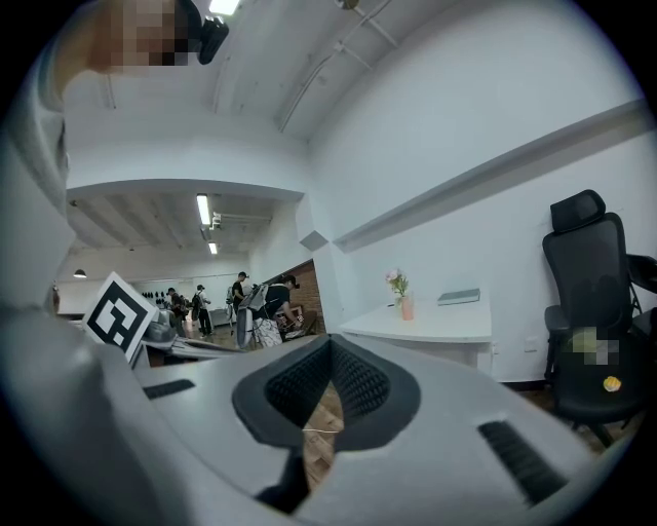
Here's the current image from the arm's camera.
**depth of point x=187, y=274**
4.384 m.

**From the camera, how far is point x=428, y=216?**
1.016 m.

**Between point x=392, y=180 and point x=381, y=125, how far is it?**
0.549 m.

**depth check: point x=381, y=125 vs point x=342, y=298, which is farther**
Point x=342, y=298.

